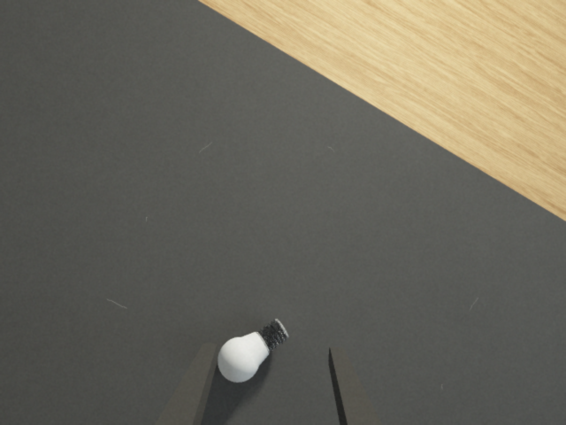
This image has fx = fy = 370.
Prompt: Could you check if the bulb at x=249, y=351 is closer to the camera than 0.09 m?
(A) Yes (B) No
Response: B

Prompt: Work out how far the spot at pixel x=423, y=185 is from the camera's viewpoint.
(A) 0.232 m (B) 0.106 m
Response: A

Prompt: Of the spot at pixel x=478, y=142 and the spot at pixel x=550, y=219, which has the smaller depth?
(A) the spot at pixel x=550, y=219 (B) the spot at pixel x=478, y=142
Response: A

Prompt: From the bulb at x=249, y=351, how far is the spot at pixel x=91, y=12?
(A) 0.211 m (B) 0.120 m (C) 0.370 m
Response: A

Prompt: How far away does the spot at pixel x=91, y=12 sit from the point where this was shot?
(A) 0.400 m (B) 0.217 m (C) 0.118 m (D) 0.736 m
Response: B

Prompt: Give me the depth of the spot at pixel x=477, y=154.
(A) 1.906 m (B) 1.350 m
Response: B

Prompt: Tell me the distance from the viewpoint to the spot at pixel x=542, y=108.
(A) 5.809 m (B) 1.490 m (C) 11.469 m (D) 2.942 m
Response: B

